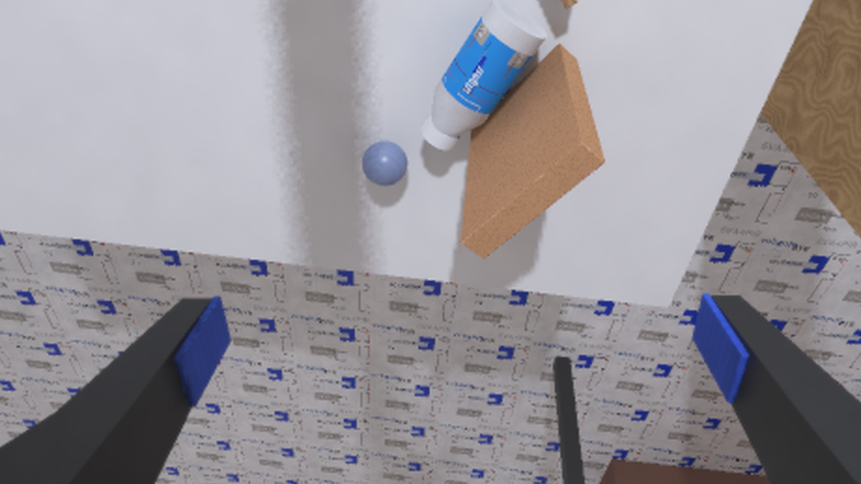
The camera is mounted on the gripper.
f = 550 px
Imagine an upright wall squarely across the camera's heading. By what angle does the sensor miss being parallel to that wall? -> 49°.
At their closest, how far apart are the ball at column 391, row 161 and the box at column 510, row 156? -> 59 mm.
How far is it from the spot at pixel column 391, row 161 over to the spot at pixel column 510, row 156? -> 129 mm.
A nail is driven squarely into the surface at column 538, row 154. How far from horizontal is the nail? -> 0°.
